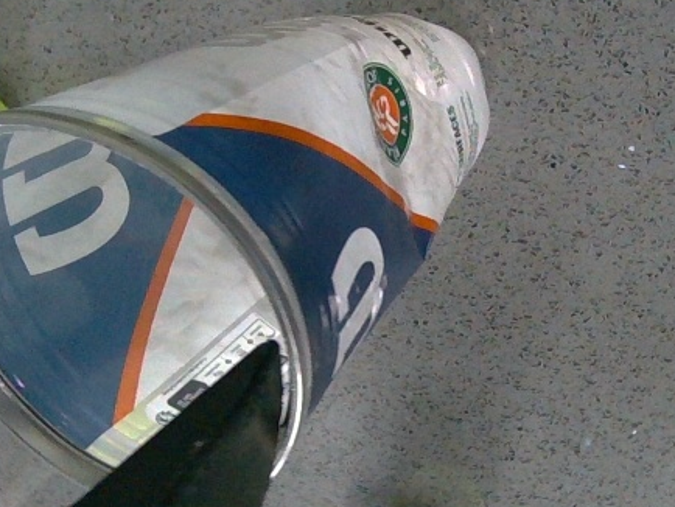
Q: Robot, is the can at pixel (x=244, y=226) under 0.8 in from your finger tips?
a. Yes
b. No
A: b
